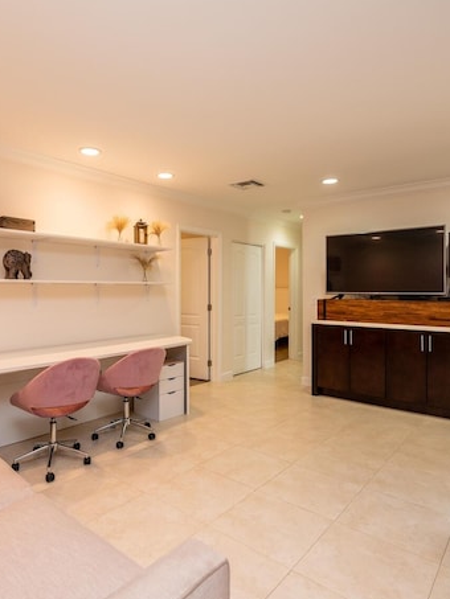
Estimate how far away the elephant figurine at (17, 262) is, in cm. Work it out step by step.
Opposite edges: (17, 249), (17, 279)
True size ≈ 24.2 cm
Apparent size = 279 - 249 = 30 px
Focal length ≈ 410 px
Depth = focal length × true size / apparent size = 410 × 24.2 / 30 = 330.7 cm
